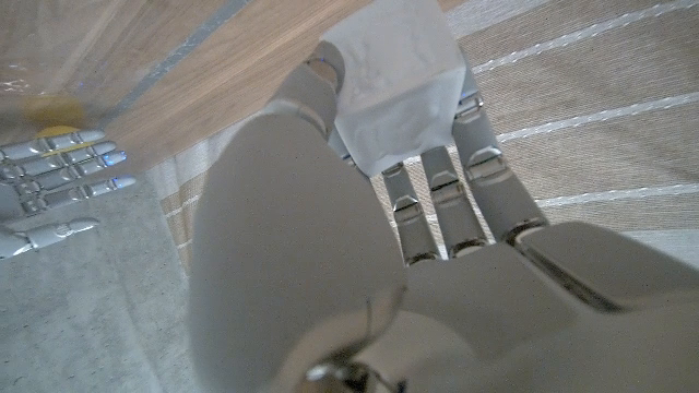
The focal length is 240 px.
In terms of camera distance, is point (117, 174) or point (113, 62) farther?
point (117, 174)

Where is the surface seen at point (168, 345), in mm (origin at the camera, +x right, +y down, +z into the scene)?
(-603, 418, 802)

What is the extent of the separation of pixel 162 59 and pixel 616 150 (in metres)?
0.61

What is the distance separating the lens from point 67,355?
0.62 metres

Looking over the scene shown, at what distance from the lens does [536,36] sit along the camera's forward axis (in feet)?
1.10

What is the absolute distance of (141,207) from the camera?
79.3 cm

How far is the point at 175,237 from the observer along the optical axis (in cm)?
80.0

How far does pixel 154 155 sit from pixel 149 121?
10.02 inches

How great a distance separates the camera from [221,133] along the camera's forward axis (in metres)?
0.63

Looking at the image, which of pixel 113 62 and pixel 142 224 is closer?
pixel 113 62

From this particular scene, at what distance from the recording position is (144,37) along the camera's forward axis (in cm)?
26.1

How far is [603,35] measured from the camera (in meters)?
0.31

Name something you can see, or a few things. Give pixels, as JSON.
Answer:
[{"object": "white block", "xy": [393, 76]}]

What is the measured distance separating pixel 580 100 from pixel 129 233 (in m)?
1.11

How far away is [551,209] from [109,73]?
24.92 inches

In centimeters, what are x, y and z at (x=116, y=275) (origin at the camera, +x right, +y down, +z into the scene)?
(-69.3, 18.3, 71.6)

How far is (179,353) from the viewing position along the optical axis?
2.712 ft
